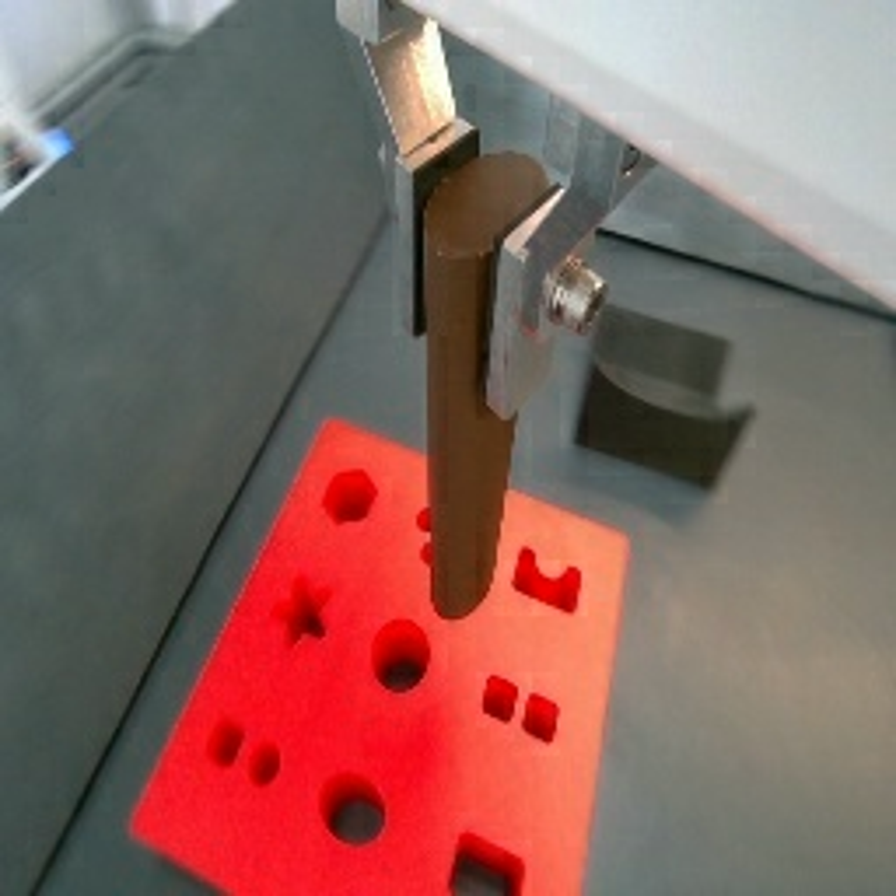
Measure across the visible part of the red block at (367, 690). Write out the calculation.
Physical span ≈ 22.6 cm
Endpoints: (224, 633), (592, 779)
Apparent span = sqrt((592 - 224)^2 + (779 - 633)^2) = 396 px
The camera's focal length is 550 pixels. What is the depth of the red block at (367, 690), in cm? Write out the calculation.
Depth = focal length * physical span / apparent span = 550 * 22.6 / 396 = 31.4 cm
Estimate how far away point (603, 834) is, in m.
0.332
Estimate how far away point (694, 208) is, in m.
0.582
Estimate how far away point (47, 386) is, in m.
0.350
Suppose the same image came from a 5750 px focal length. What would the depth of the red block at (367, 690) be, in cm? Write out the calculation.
Depth = focal length * physical span / apparent span = 5750 * 22.6 / 396 = 328.2 cm
